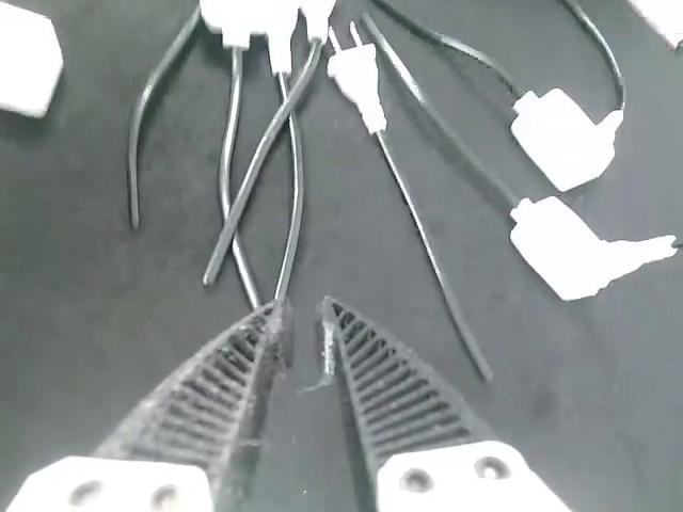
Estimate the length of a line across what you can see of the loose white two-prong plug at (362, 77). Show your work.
Actual span ≈ 2.2 cm
Edge pixels: (334, 82), (378, 75)
Span in the image = √((378 − 334)² + (82 − 75)²) = 45 px
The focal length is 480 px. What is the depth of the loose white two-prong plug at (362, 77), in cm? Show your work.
Distance from the camera = focal length × actual span ÷ span in the image = 480 × 2.2 ÷ 45 = 23.5 cm
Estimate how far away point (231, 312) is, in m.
0.20
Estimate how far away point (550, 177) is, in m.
0.27
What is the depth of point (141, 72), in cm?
21.4
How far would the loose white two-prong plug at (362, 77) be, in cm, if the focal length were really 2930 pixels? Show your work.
Distance from the camera = focal length × actual span ÷ span in the image = 2930 × 2.2 ÷ 45 = 143.2 cm
